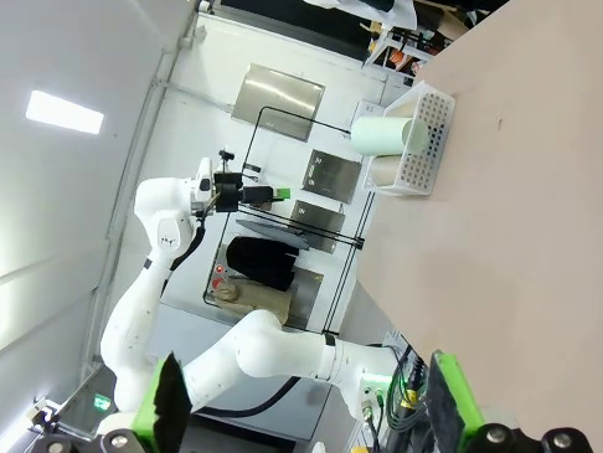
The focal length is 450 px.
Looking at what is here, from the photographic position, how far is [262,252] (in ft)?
13.20

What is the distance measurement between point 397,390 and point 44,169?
2372 mm

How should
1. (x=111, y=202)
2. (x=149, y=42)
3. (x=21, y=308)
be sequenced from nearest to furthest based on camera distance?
(x=21, y=308), (x=149, y=42), (x=111, y=202)

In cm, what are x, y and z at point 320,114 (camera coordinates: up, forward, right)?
(108.0, 426.8, 18.5)

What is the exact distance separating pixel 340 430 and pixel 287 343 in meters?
2.82

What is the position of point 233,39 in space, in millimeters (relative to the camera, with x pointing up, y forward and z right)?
(1863, 4187, -675)

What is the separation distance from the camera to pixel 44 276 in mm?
2715

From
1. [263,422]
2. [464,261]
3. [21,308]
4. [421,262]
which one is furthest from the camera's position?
[263,422]

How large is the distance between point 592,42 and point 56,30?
8.060ft

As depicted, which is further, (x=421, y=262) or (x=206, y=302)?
(x=206, y=302)

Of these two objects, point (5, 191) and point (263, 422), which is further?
point (263, 422)

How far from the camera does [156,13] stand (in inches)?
127.56

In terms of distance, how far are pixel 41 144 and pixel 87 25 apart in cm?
76.4

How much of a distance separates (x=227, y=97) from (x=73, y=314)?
245.7 cm

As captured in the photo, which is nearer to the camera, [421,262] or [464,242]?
[464,242]

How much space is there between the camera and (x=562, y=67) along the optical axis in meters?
0.45

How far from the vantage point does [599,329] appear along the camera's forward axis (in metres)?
0.30

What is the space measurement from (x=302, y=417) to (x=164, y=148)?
9.519ft

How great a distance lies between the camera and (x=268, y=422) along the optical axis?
4035 mm

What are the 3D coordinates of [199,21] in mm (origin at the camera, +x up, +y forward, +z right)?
(2059, 4139, -1033)

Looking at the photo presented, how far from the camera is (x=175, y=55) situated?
412.8 centimetres

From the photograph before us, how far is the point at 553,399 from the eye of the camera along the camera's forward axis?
32.5cm

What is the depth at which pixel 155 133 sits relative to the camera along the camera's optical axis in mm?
4156
